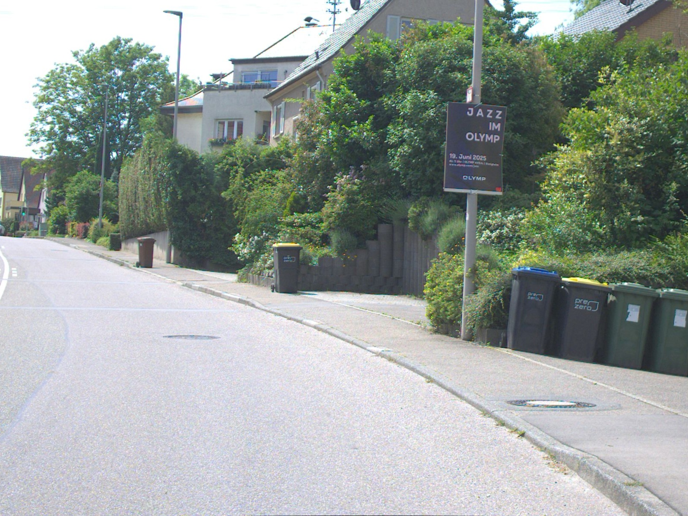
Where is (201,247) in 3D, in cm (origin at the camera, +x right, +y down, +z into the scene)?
(-474, -34, 4900)

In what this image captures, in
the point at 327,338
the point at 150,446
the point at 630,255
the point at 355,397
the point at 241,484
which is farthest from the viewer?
the point at 327,338

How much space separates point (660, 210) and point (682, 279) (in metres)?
1.47

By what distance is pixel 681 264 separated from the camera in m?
19.5

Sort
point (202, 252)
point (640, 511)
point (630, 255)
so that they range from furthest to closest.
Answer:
1. point (202, 252)
2. point (630, 255)
3. point (640, 511)

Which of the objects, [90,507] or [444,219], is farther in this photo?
[444,219]

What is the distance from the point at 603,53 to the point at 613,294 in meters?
19.7

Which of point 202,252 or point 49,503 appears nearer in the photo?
point 49,503

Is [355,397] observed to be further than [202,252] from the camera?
No

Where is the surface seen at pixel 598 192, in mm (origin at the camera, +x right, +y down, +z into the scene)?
(3670, -940, 21201)

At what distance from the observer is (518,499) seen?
882 cm

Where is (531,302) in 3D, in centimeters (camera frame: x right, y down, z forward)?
(238, 56, 1866)

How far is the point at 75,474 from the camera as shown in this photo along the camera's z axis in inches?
381

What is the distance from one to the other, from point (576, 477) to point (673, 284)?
1018cm

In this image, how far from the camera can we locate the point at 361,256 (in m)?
33.6

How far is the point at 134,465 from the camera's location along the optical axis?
10.0 m

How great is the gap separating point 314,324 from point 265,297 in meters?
6.72

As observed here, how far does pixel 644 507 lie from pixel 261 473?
9.11 feet

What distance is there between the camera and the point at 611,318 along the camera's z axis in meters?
18.7

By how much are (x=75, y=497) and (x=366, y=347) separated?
1138 centimetres

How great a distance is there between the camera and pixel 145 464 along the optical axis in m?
10.0

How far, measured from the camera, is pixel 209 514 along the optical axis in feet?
27.1

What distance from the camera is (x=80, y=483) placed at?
9.25 m
